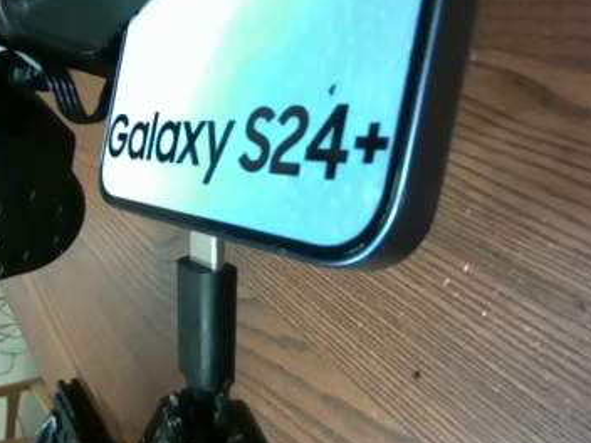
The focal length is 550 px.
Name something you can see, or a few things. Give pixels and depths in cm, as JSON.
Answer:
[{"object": "charger", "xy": [203, 321], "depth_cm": 8.7}]

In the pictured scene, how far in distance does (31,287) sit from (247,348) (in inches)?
15.98

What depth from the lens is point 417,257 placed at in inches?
10.06

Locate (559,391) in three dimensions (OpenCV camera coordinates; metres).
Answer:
(0.095, 0.062, 0.211)

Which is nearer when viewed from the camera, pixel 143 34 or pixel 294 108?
pixel 294 108

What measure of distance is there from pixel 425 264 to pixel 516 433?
7.5cm

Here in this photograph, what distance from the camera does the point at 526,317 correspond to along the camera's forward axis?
0.221 meters

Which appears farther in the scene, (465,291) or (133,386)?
(133,386)

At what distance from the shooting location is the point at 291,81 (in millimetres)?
71

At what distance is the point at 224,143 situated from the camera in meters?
0.079

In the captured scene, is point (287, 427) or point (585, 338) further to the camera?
point (287, 427)

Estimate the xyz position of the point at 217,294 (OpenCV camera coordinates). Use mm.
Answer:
(-13, 12, 88)

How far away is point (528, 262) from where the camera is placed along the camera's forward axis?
0.728ft

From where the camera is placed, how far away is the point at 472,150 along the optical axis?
24.0 centimetres

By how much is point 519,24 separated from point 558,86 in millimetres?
31

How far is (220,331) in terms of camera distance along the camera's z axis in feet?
0.288

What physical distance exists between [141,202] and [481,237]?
17.4cm

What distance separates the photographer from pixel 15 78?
6.90 inches
